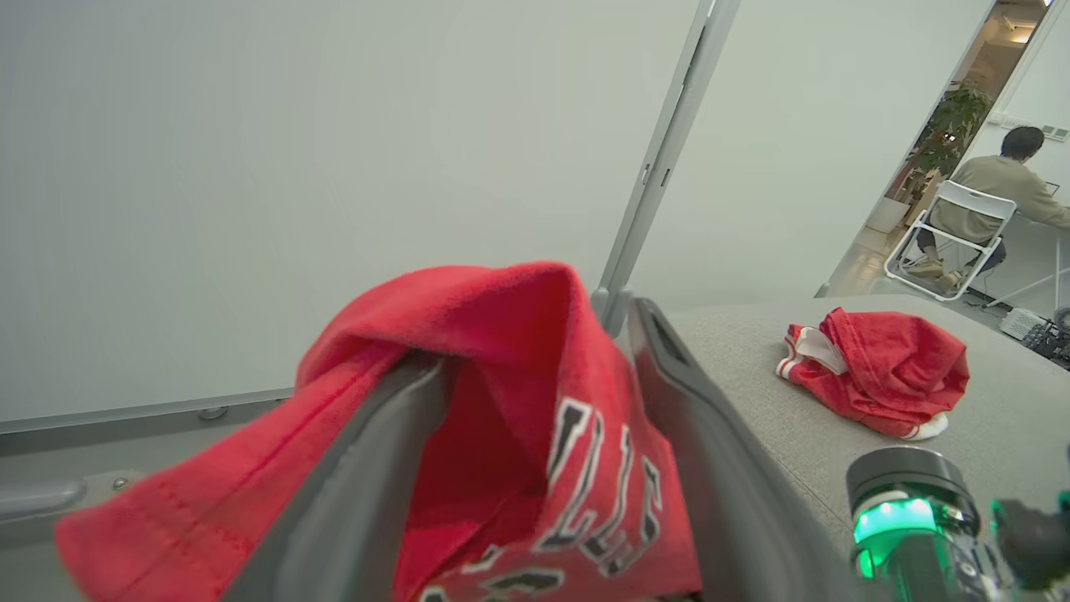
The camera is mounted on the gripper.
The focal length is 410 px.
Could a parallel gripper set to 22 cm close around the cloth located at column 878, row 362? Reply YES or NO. YES
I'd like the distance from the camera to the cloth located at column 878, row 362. 39 cm
